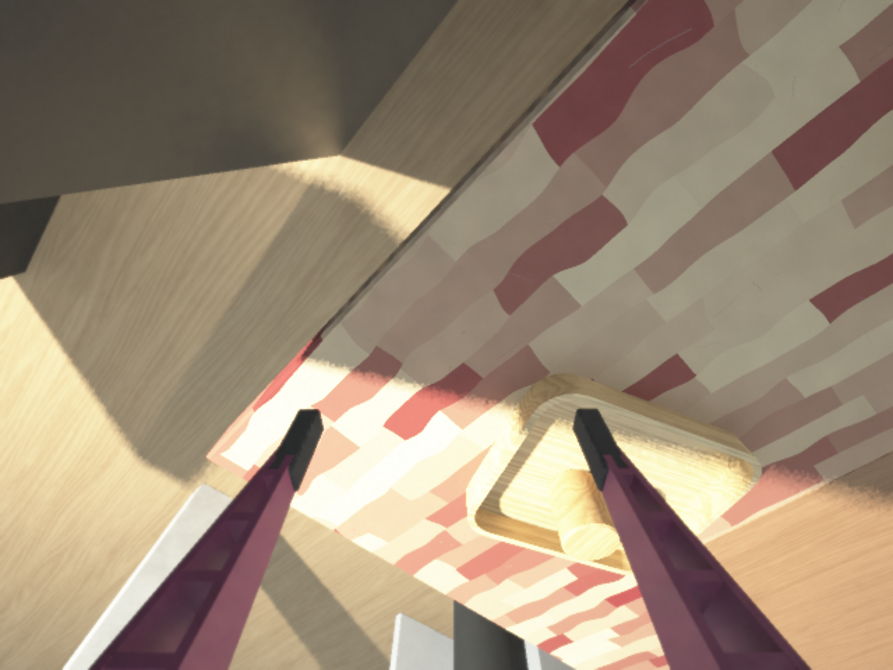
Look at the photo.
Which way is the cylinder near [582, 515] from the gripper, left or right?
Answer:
right
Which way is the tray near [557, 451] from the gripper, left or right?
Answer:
right
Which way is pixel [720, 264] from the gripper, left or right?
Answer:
right
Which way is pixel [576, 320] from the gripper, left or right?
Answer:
right
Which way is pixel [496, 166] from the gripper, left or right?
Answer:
right
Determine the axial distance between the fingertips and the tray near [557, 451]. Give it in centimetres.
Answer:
6.4 centimetres
